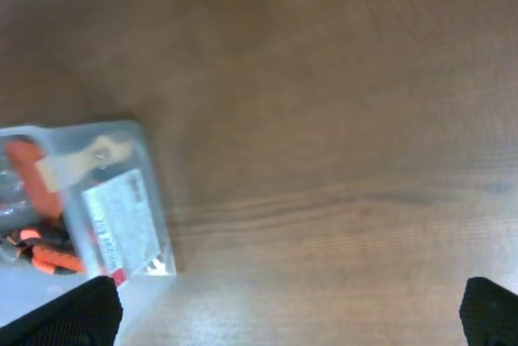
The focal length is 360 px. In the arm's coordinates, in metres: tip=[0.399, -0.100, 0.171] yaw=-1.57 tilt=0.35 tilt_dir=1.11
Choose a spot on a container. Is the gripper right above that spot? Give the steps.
Container: pixel (96, 170)
Where the gripper would land: (368, 149)
Offset right in the image ≈ -0.194 m
Offset up in the image ≈ -0.018 m
Image right, in the arm's axes = (cos(yaw), sin(yaw)) = (cos(-1.57), sin(-1.57)) = (0.001, -1.000)
Image up, in the arm's axes = (-sin(yaw), cos(yaw)) = (1.000, 0.001)
Move = offset right * image right + offset up * image up = -0.194 * (0.001, -1.000) + (-0.018) * (1.000, 0.001) = (-0.018, 0.194) m
Target = tip + move = (0.399, -0.100) + (-0.018, 0.194) = (0.381, 0.094) m
Length of the move = sqrt((-0.018)^2 + 0.194^2) = 0.195 m
Lined up (within 0.02 m)? 0.195 >= 0.02, so no
